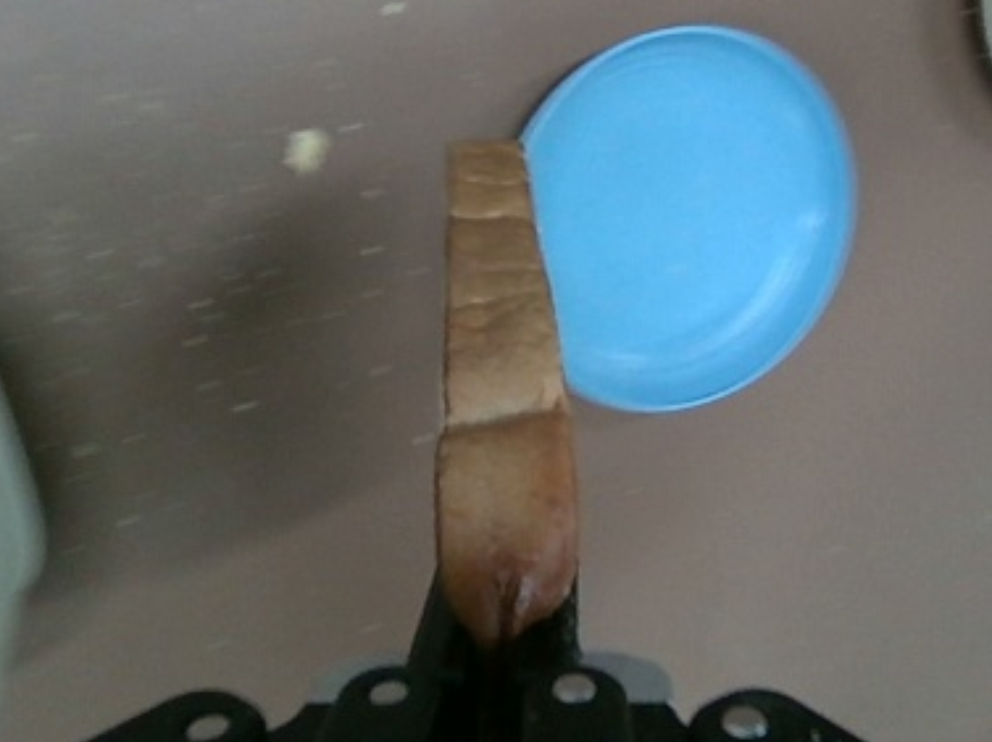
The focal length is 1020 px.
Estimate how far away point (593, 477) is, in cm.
55.5
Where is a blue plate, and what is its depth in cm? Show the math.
Location: (693, 159)
Edges: (664, 30), (732, 389)
Size in the image = √((732 − 664)² + (389 − 30)²) = 365 px
Physical size ≈ 19.7 cm
Depth = focal length × physical size / size in the image = 1020 × 19.7 / 365 = 55.1 cm
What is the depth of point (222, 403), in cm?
47.2
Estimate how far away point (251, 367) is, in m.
0.473
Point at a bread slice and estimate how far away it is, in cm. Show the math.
Location: (503, 448)
Edges: (446, 394), (564, 394)
Size in the image = 564 − 446 = 118 px
Physical size ≈ 1.8 cm
Depth = focal length × physical size / size in the image = 1020 × 1.8 / 118 = 15.6 cm
